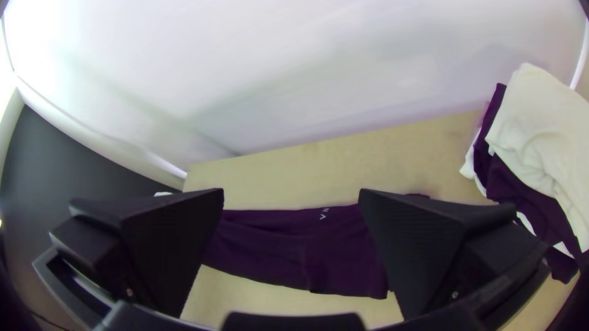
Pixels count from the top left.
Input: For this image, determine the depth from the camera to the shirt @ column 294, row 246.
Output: 14.9 inches
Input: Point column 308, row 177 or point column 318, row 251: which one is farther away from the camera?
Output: point column 308, row 177
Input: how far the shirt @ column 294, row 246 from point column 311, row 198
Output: 4.1 inches
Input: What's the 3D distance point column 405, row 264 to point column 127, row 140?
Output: 45.7 inches
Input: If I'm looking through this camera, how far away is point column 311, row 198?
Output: 16.6 inches
